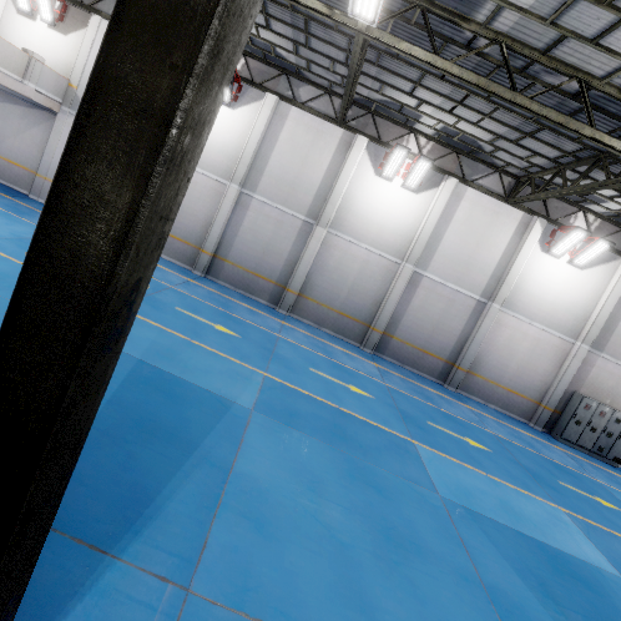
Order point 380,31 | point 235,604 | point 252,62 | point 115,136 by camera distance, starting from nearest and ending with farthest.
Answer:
point 115,136, point 235,604, point 380,31, point 252,62

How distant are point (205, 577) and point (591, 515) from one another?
36.3 ft

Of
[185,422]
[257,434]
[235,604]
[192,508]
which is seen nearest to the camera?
[235,604]

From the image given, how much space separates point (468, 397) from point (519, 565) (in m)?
11.4

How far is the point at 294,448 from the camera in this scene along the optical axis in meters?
7.26

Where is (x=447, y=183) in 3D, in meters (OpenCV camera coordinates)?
(5.51, -5.16, 16.11)

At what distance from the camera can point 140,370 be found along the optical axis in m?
7.28

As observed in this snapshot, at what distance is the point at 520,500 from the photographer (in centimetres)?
973

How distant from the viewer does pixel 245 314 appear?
14214 mm

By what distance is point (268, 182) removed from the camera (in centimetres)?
1636

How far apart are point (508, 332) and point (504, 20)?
12437 millimetres

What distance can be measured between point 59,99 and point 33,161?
2.94 m

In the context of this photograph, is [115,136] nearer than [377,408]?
Yes

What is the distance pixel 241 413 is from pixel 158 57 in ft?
22.0

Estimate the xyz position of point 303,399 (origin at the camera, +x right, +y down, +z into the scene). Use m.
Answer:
(-0.18, 2.06, 9.47)

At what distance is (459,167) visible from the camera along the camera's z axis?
640 inches

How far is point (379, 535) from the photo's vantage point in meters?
6.08

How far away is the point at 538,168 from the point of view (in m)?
14.8

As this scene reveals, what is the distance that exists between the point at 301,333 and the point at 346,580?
10626 millimetres

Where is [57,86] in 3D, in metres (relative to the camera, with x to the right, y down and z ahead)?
(-10.19, -9.04, 15.17)

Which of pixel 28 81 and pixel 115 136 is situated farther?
pixel 28 81

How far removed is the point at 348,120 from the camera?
52.0 feet

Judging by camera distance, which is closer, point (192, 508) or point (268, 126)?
point (192, 508)
